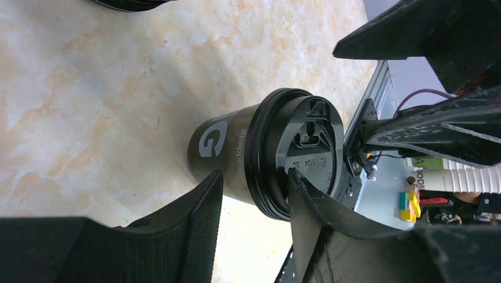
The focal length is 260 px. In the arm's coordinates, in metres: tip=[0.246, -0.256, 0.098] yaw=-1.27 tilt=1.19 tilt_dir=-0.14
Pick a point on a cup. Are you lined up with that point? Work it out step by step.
Cup: pixel (280, 135)
Where the gripper would land if lowered vertically: (254, 174)
Error right in the image ≈ 0.000 m
Error up in the image ≈ 0.021 m
Image right, in the arm's axes = (cos(yaw), sin(yaw)) = (cos(-1.27), sin(-1.27)) = (0.296, -0.955)
Image up, in the arm's axes = (-sin(yaw), cos(yaw)) = (0.955, 0.296)
Move = error right * image right + error up * image up = 0.000 * (0.296, -0.955) + 0.021 * (0.955, 0.296) = (0.020, 0.006) m
Goal = tip + move = (0.246, -0.256) + (0.020, 0.006) = (0.266, -0.250) m
Distance to move = sqrt(0.020^2 + 0.006^2) = 0.021 m
Lined up (within 0.02 m)? 0.021 >= 0.02, so no
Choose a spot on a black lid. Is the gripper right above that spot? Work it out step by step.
Black lid: pixel (296, 132)
Where the gripper would land if lowered vertically: (254, 174)
Error right in the image ≈ 0.015 m
Error up in the image ≈ 0.024 m
Image right, in the arm's axes = (cos(yaw), sin(yaw)) = (cos(-1.27), sin(-1.27)) = (0.296, -0.955)
Image up, in the arm's axes = (-sin(yaw), cos(yaw)) = (0.955, 0.296)
Move = error right * image right + error up * image up = 0.015 * (0.296, -0.955) + 0.024 * (0.955, 0.296) = (0.027, -0.007) m
Goal = tip + move = (0.246, -0.256) + (0.027, -0.007) = (0.273, -0.263) m
Distance to move = sqrt(0.027^2 + (-0.007)^2) = 0.028 m
Lined up (within 0.02 m)? 0.028 >= 0.02, so no
